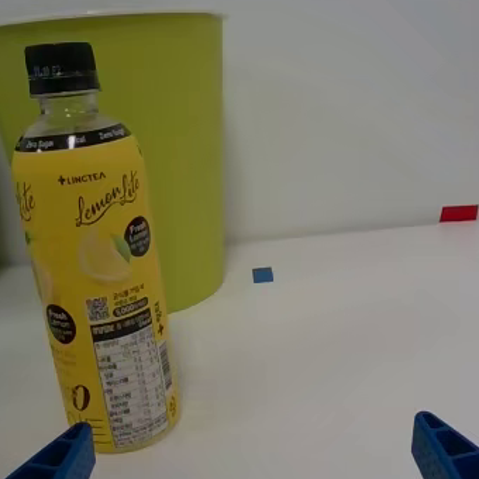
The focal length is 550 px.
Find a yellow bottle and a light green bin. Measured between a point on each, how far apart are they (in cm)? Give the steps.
Yellow bottle: at (81, 192), depth ≈ 24.6 cm
Light green bin: at (168, 82), depth ≈ 40.2 cm
Offset across the image ≈ 10.4 cm
Depth offset = 40.2 − 24.6 = 15.6 cm
Distance = √(offset across the image² + depth offset²) = √(10.4² + 15.6²) = 18.7 cm
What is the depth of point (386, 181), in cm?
62.4
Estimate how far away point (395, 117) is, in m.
0.595
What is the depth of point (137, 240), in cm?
26.7
